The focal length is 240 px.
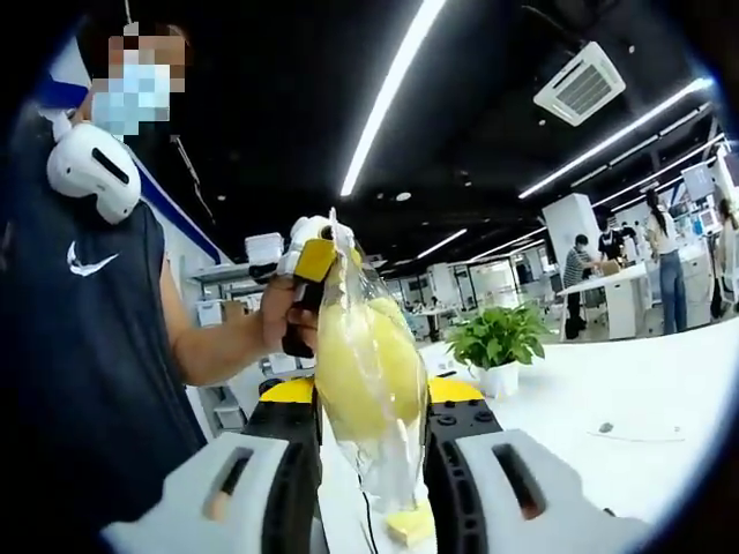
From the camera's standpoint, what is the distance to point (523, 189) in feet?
11.98

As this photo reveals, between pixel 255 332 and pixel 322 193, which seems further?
pixel 322 193

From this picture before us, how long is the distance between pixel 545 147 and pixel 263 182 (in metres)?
3.74

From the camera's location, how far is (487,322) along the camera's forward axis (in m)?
0.70

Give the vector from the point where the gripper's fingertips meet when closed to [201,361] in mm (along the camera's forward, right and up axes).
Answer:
(165, -277, -85)

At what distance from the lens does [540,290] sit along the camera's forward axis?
4.35 m

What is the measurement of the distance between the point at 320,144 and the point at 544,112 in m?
2.48

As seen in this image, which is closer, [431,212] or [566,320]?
[566,320]

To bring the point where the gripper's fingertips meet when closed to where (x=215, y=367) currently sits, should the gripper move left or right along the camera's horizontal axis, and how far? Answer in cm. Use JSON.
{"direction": "left", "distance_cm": 25.1}

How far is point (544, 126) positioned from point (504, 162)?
0.91 m

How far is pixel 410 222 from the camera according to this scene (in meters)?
4.47

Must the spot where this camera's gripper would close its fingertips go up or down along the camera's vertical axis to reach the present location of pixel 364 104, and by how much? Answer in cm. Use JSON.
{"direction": "up", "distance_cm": 150.2}

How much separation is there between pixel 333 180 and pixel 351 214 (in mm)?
1064

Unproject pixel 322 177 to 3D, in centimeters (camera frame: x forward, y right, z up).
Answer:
(276.4, -59.4, 115.6)

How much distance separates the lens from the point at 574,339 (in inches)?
103.02

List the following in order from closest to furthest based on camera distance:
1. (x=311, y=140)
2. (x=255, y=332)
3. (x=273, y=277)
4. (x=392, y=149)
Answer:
(x=273, y=277) → (x=255, y=332) → (x=311, y=140) → (x=392, y=149)

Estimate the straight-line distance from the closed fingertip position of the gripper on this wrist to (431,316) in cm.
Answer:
596.2

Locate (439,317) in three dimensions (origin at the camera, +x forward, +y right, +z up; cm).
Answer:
(566.6, 163.9, -111.1)

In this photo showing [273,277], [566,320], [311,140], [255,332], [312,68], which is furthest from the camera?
[566,320]

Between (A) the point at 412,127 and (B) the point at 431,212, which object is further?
(B) the point at 431,212

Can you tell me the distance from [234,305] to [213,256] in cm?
141.7

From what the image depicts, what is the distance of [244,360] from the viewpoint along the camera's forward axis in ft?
0.98

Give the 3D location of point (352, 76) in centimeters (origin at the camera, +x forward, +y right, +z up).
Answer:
(141.1, -14.4, 149.1)

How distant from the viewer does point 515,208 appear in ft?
14.97

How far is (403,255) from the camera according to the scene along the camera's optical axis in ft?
19.61

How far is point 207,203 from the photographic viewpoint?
261.5 cm

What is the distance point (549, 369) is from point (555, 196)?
536.9 cm
